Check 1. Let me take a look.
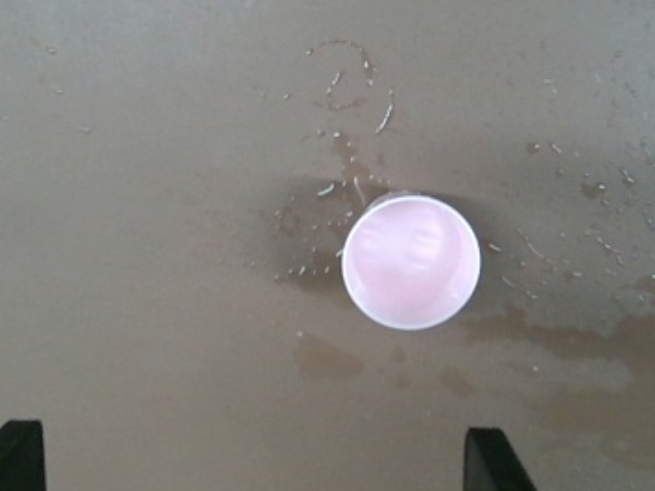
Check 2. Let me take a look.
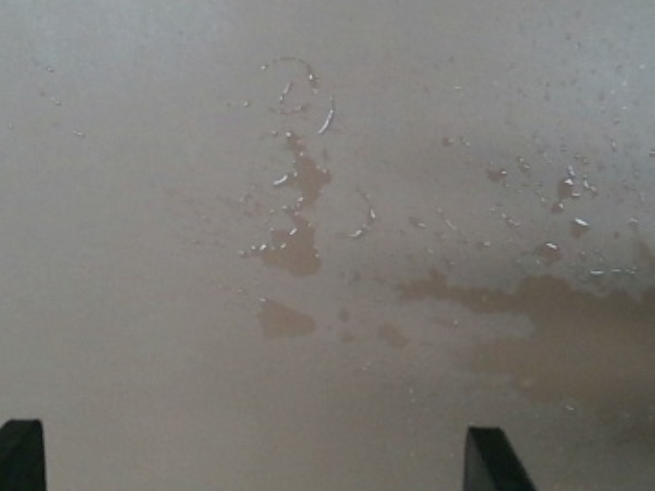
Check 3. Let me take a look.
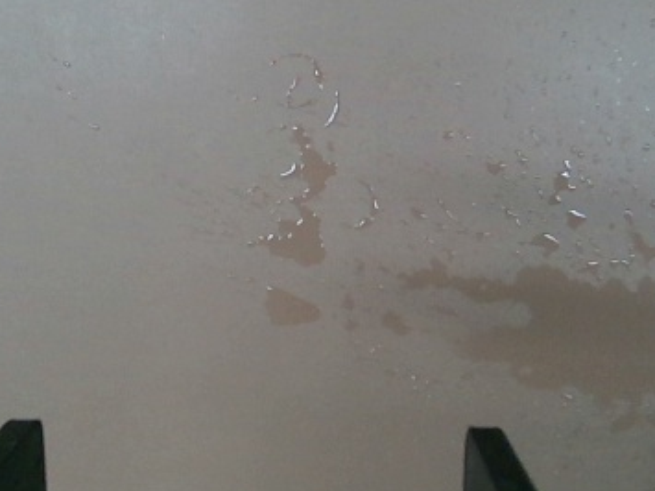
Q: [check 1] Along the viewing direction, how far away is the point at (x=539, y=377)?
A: 50.9cm
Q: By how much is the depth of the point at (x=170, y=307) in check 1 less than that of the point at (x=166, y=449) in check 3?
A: 15.6cm
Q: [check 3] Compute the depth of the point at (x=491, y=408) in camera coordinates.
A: 65.8cm
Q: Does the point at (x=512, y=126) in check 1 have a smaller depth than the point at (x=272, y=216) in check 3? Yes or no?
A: Yes
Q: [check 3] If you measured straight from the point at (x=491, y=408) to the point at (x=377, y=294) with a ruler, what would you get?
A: 14.9cm
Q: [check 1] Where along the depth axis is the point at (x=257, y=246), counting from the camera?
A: 48.9cm
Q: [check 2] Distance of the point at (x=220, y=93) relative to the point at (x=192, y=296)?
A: 17.1cm
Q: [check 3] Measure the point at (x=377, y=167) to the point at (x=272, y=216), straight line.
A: 9.9cm
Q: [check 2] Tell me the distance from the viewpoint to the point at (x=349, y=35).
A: 55.6cm
